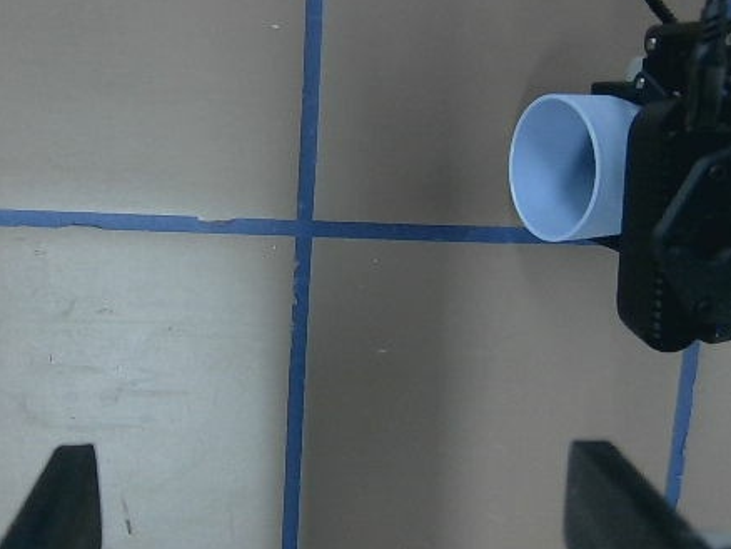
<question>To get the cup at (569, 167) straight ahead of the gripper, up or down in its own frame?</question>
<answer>Up.</answer>
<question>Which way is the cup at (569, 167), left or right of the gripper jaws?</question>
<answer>Right.</answer>
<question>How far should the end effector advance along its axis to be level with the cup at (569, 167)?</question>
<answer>11.0 in.</answer>
